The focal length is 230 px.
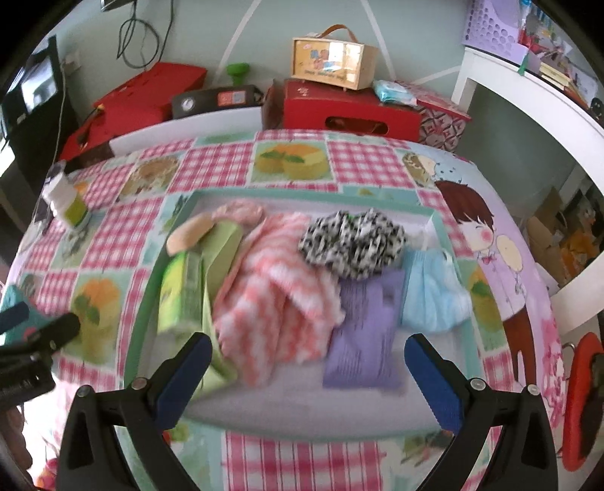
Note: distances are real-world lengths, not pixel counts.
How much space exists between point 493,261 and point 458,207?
4.01 inches

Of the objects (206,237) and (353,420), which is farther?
(206,237)

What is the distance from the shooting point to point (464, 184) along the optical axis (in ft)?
1.044

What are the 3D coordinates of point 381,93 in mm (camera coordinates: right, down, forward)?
(184, -418, 426)

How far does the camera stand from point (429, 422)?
0.144m

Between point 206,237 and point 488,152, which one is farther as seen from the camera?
point 488,152

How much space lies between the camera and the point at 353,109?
1.383ft

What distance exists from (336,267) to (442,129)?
62.3 centimetres

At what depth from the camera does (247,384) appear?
0.162 metres

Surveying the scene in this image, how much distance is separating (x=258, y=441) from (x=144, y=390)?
12.5 cm

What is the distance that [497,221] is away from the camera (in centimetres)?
27.4

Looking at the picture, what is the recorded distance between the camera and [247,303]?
0.481 ft

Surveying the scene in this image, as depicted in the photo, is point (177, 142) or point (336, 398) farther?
point (177, 142)

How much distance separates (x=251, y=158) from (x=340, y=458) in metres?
0.384

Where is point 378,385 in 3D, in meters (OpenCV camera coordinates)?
(0.057, 0.094, 0.159)

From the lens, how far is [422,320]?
0.574ft

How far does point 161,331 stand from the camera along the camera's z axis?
0.523 ft

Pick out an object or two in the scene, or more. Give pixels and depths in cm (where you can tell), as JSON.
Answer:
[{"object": "black-and-white scrunchie", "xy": [351, 242], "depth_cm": 17.6}, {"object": "blue face mask", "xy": [434, 291], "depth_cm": 18.2}, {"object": "white shelf", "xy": [528, 98]}, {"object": "green cloth", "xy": [223, 246]}, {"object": "green tissue pack", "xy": [181, 291], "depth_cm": 15.7}, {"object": "purple pouch", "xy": [362, 336], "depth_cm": 17.0}]
